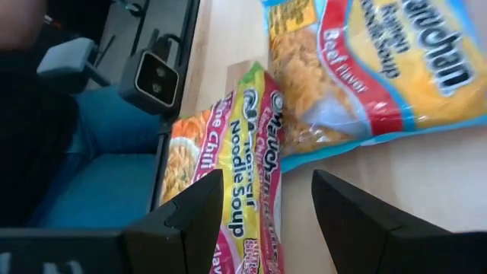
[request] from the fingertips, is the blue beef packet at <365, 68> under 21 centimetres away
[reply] Yes
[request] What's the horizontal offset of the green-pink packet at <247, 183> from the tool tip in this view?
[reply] Left: 1.0 centimetres
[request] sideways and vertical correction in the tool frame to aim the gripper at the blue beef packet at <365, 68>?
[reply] Right: 5.8 centimetres; up: 4.4 centimetres
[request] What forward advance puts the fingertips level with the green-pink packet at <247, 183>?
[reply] About 2.3 centimetres
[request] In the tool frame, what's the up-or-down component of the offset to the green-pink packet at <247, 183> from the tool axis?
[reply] Down: 1.5 centimetres
